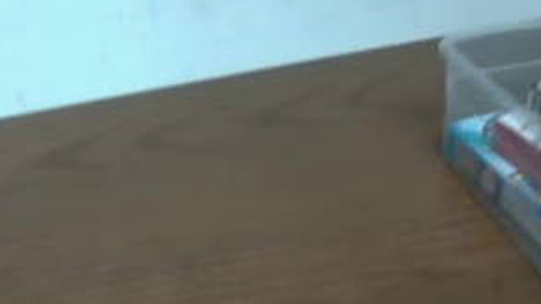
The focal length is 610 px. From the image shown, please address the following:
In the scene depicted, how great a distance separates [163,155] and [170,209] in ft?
0.265

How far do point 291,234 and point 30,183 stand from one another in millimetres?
240

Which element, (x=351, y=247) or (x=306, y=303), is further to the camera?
(x=351, y=247)

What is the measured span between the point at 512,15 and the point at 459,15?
7.1 cm

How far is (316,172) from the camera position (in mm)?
513

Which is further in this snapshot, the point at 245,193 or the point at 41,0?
the point at 41,0

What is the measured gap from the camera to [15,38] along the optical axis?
0.594 m

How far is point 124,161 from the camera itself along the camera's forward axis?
54.8 cm

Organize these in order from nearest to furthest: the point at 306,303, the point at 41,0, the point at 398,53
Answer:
the point at 306,303 < the point at 41,0 < the point at 398,53

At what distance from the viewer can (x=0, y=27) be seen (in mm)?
585

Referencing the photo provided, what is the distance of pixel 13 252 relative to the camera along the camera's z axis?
1.492 feet

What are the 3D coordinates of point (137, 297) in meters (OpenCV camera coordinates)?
(-0.090, 0.099, 0.406)

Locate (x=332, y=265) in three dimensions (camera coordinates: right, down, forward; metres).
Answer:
(0.044, 0.080, 0.418)

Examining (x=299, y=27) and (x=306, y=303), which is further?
(x=299, y=27)

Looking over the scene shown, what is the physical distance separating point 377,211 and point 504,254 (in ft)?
0.322

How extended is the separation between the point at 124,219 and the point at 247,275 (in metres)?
0.122

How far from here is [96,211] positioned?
490mm

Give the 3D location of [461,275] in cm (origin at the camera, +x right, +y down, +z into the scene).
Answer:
(13.0, 8.4, 40.2)

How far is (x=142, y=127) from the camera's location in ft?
1.954

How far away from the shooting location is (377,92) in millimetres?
620

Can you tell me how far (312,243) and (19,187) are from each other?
0.264 metres

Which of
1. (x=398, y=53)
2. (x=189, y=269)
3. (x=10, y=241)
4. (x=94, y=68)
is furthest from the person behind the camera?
(x=398, y=53)

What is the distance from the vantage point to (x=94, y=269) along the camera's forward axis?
1.418 ft
